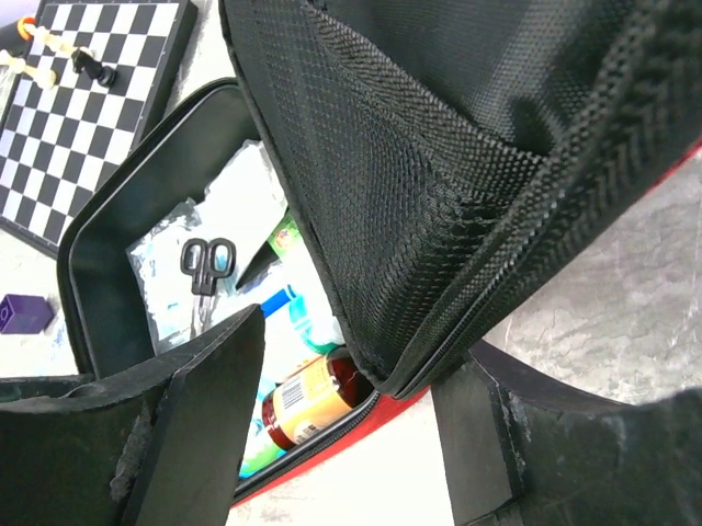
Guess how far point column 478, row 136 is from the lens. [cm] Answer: 7 centimetres
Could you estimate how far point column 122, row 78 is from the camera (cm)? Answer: 47 centimetres
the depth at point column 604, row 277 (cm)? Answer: 25 centimetres
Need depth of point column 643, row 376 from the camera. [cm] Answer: 23 centimetres
